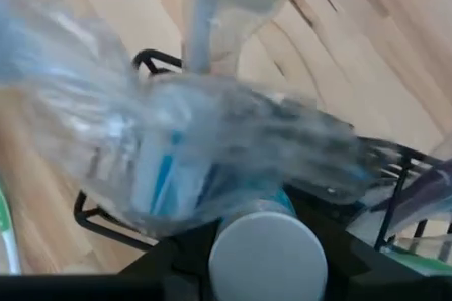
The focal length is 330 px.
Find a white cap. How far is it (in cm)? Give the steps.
Location: (267, 264)
Endpoints: (209, 271), (327, 271)
Span in the image = 327 - 209 = 118 px
Physical span ~ 2.4 cm
Distance from the camera = focal length * physical span / span in the image = 330 * 2.4 / 118 = 6.7 cm
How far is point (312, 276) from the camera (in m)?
0.066
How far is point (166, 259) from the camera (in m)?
0.065
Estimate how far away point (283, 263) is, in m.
0.066
